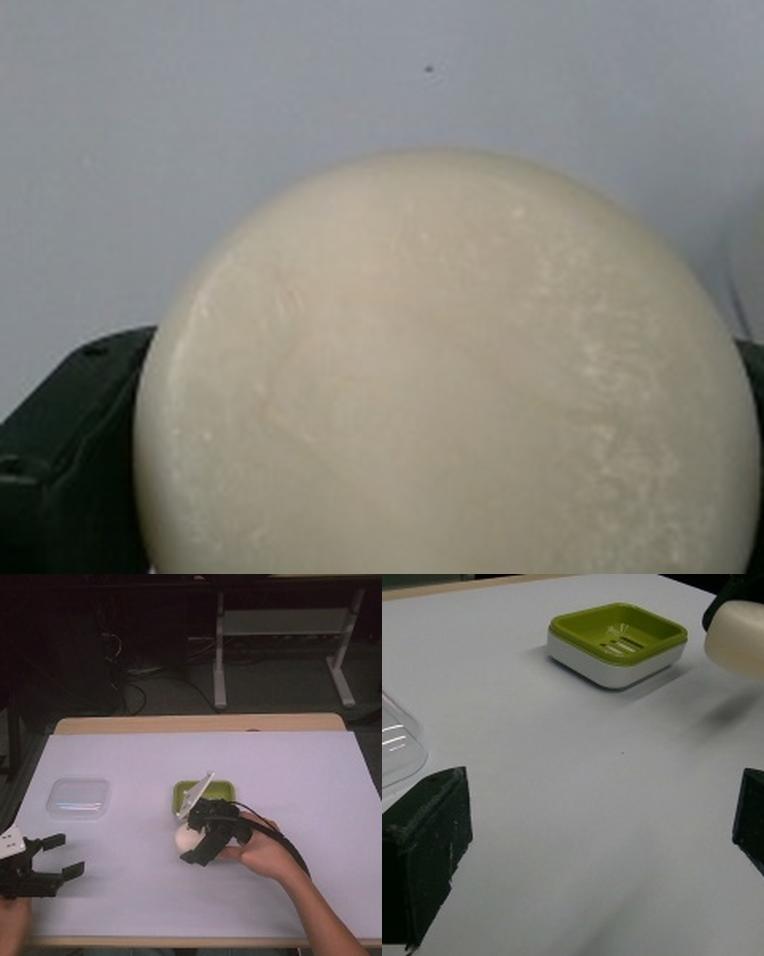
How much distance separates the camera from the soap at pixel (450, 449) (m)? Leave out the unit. 0.062
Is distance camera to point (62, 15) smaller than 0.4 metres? yes
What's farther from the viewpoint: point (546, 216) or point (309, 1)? point (309, 1)
